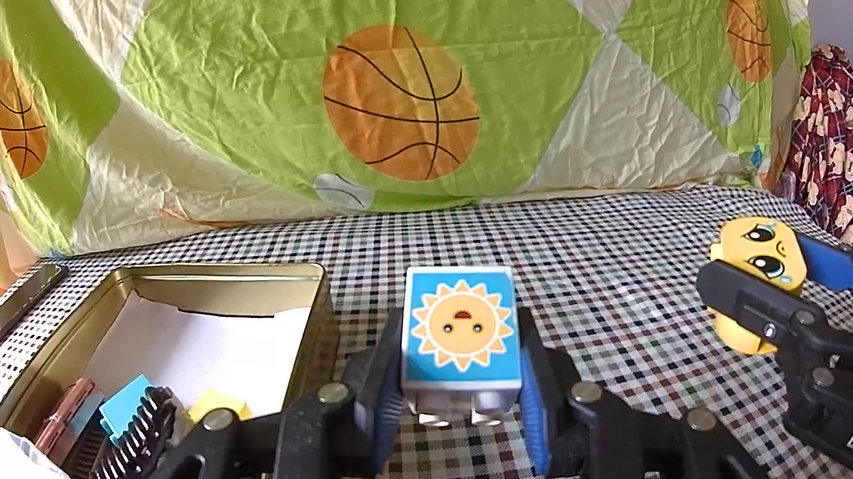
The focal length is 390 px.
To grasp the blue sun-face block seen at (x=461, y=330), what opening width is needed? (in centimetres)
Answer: About 3.1 cm, judging by the image.
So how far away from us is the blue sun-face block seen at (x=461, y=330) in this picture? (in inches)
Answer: It's 3.9 in away.
